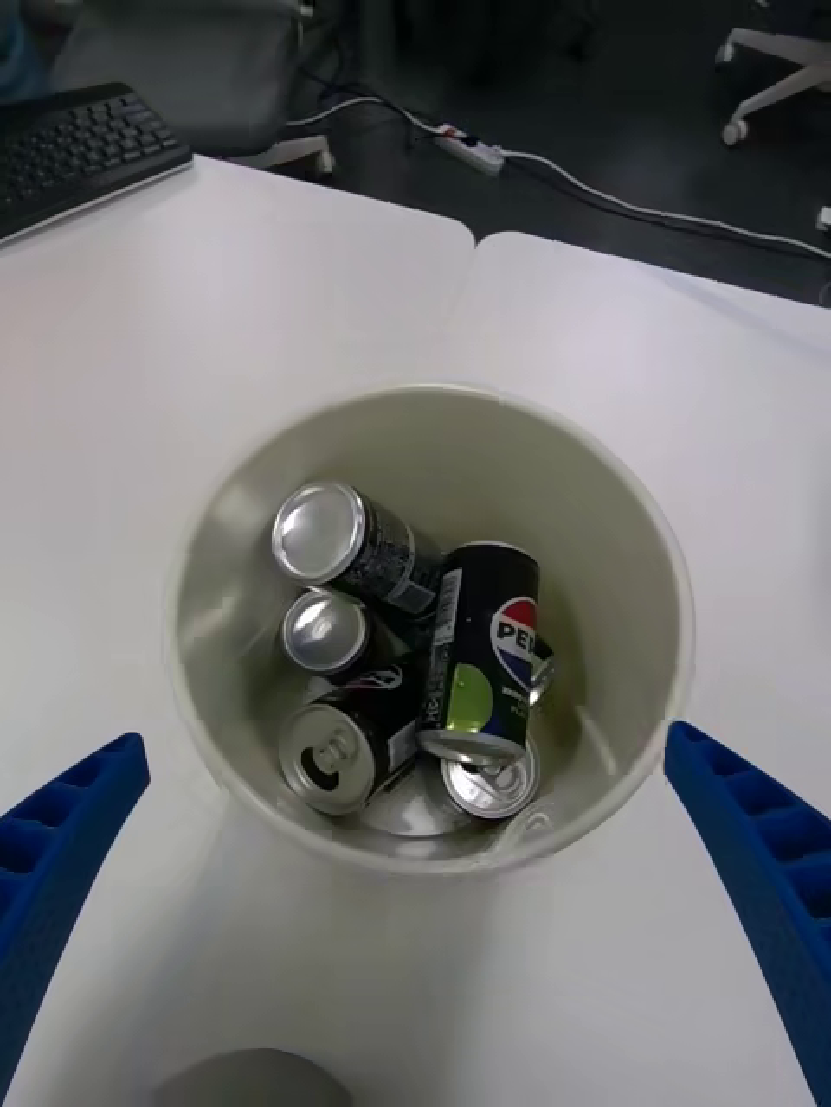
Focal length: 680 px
how big is the can at x=476, y=694 lengthwise
Tell me briefly. Maybe 11.1 cm.
From where this photo was taken, how far away is the can at x=476, y=694? Tell me briefly. The can at x=476, y=694 sits about 31.3 cm away.
check: width of the can at x=476, y=694 < 10 cm? Return a boolean. true
